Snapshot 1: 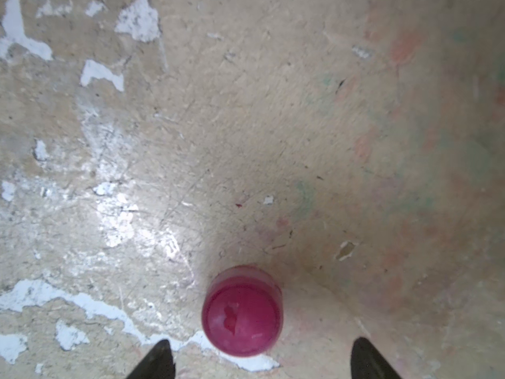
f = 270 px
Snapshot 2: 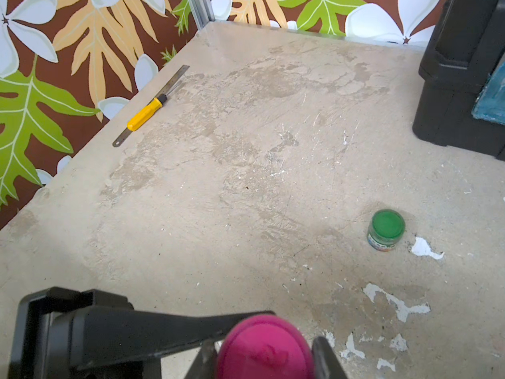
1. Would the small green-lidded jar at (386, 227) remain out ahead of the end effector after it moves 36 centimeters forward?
no
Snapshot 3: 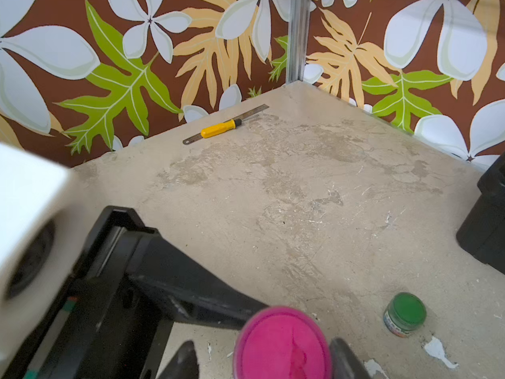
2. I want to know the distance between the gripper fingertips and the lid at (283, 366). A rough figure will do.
1 centimeter
